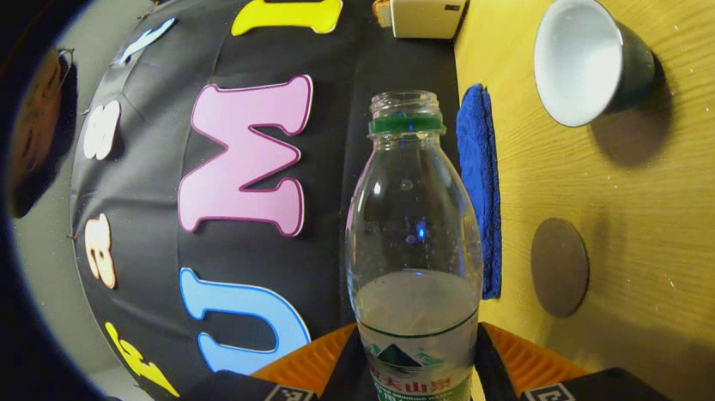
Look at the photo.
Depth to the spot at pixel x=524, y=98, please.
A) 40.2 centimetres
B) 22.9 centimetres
B

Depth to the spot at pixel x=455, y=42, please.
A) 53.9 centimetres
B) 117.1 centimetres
A

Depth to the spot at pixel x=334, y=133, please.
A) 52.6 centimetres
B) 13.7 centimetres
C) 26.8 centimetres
A

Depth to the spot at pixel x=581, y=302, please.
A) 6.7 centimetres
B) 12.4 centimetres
B

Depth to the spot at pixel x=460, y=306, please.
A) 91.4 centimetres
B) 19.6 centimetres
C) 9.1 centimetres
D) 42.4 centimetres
C

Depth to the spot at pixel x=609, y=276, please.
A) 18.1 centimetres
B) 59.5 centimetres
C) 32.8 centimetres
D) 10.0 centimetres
D

